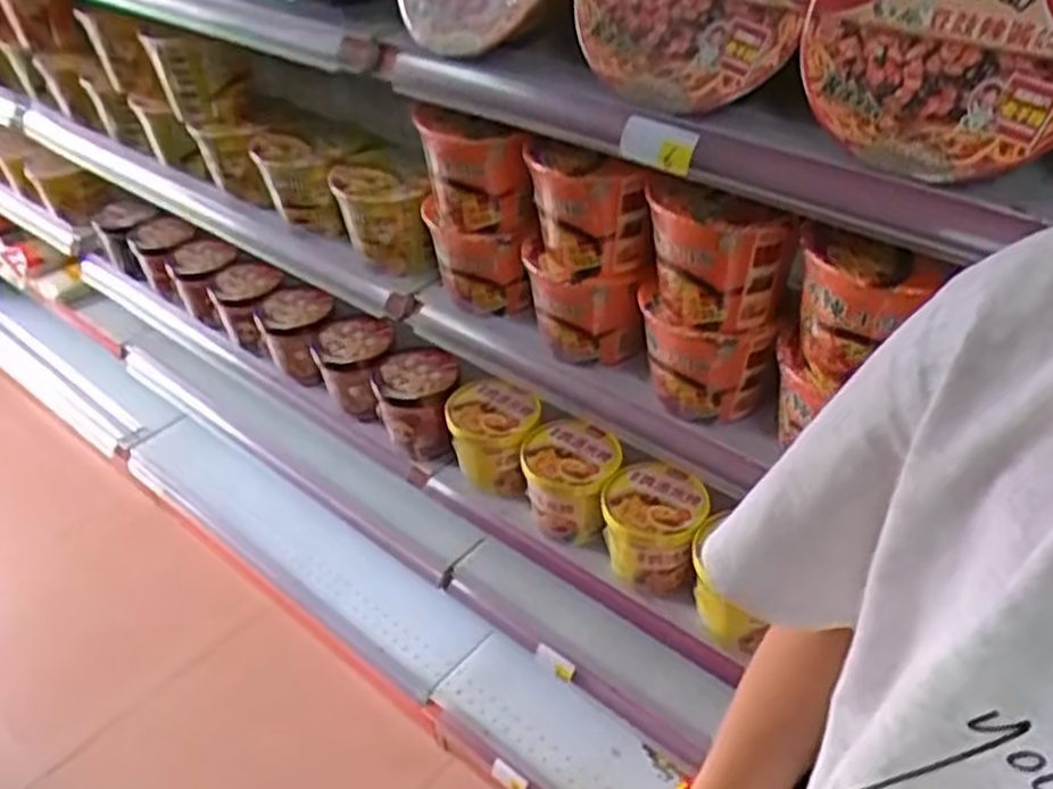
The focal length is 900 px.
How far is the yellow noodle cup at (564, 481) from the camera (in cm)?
106.5
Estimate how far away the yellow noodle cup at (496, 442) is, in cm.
112.9
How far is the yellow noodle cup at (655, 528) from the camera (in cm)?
100.4
